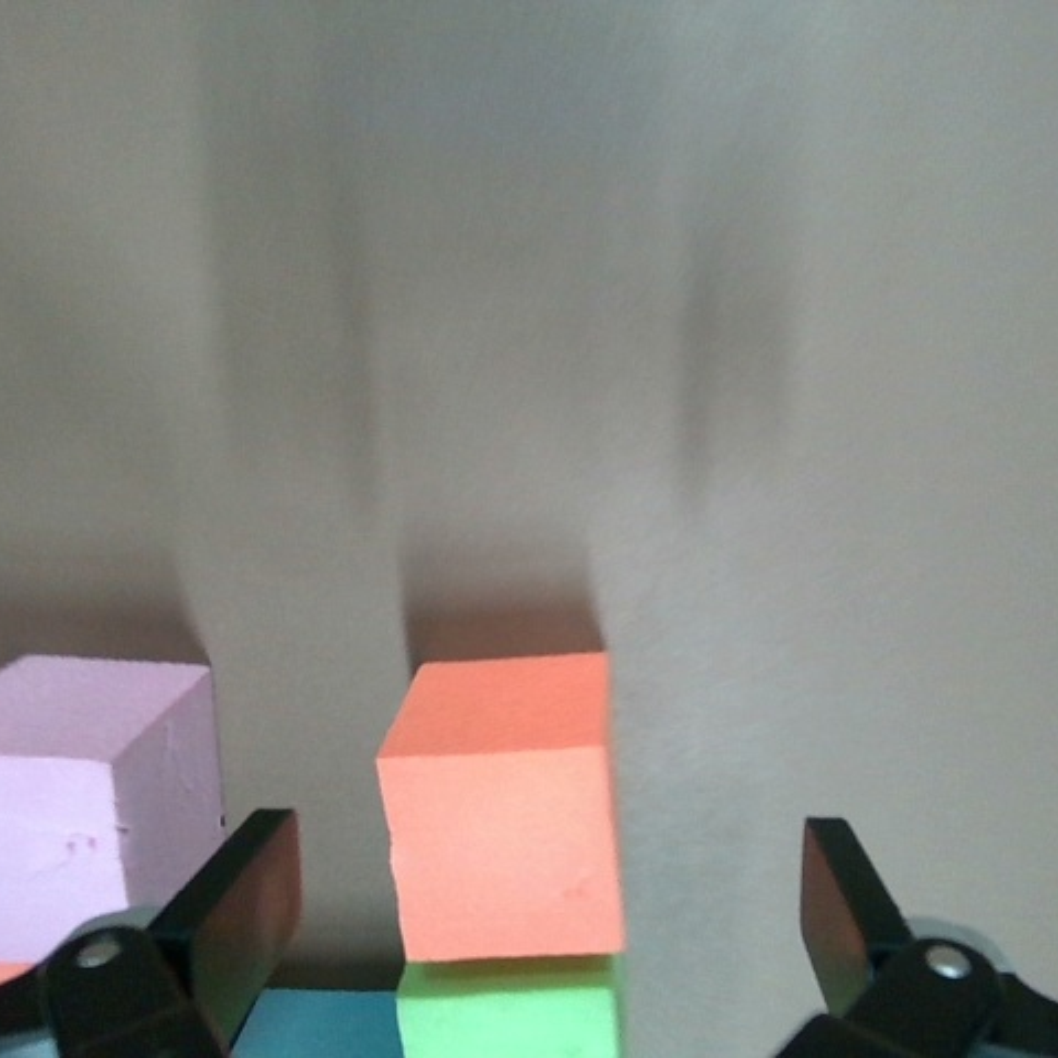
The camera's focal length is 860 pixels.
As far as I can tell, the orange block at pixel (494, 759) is 21 cm from the camera.
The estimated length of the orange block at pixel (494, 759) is 8 cm.
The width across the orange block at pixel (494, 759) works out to 6 cm.
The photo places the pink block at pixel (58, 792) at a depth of 22 cm.
